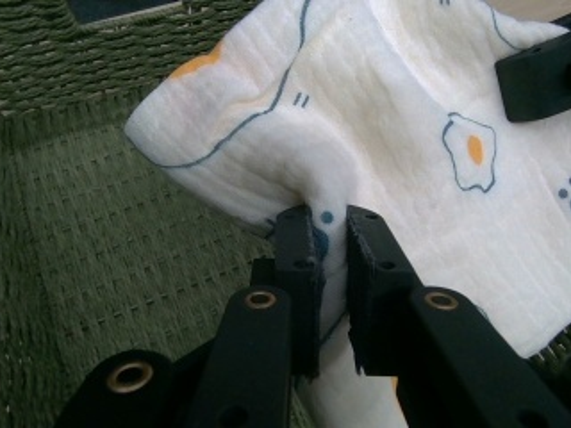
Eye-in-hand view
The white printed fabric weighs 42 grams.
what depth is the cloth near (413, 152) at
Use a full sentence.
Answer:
The image puts the cloth near (413, 152) at a depth of 0.110 m.
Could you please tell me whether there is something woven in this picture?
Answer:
Yes, there is a dark green woven surface in view.
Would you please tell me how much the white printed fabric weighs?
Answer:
The white printed fabric weighs 42 grams.
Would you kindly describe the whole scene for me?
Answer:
A black two-fingered gripper is closed around a white cloth printed with blue lines and orange patches. The cloth lies over a dark green woven surface that looks like a basket. Part of another black object is visible near the right edge.
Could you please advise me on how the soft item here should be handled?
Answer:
Please grip the fabric gently and lift it slowly so that it doesn't snag on the woven surface.
